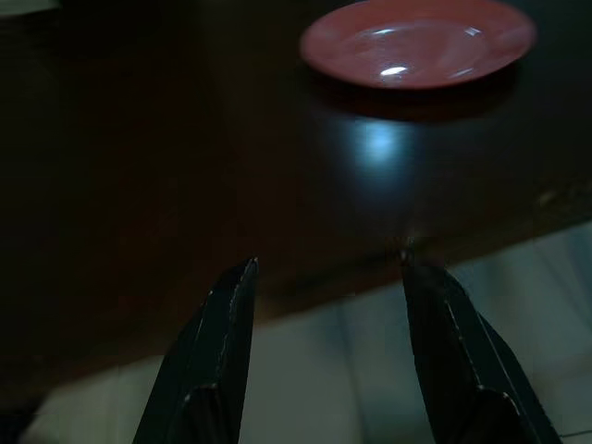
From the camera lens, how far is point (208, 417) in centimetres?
6.8

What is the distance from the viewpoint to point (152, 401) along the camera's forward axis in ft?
0.209

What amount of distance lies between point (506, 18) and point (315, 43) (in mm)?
168

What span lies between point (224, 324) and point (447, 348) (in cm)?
4.5

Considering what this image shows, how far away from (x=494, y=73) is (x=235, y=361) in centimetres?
29.7

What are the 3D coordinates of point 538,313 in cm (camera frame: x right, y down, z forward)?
(52.5, 20.2, 82.7)

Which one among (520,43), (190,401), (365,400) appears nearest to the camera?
(190,401)

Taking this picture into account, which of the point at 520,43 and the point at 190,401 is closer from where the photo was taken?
the point at 190,401

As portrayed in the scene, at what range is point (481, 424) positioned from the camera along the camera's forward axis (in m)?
0.069

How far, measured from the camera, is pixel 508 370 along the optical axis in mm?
67

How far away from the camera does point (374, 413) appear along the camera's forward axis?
0.787 m

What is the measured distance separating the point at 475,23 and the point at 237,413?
0.388 metres

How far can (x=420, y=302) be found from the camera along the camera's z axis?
0.090m

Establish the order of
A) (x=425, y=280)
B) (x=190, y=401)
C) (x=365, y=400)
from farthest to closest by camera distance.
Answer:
(x=365, y=400) → (x=425, y=280) → (x=190, y=401)

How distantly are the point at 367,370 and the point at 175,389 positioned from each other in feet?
2.710

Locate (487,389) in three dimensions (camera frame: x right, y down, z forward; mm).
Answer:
(32, 29, 64)

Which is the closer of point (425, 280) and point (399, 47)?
point (425, 280)

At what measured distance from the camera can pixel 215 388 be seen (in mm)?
65

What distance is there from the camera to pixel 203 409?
6.6 cm

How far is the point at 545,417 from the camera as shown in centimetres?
6.1

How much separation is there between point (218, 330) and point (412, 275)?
1.99 inches

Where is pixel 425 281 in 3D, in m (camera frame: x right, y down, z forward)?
(0.029, 0.014, 0.088)
